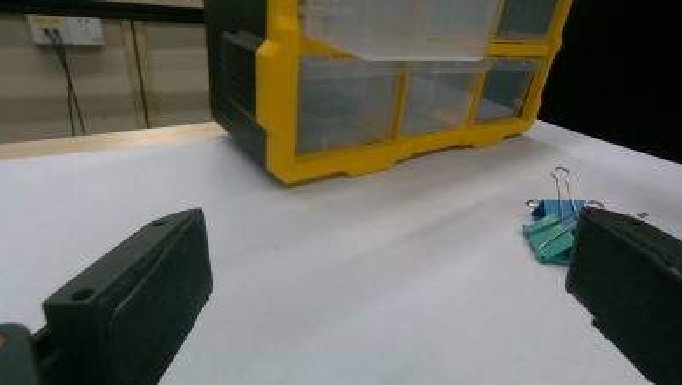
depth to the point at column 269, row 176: 13.3 in
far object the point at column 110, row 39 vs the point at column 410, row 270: the point at column 110, row 39
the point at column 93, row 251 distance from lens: 9.1 in
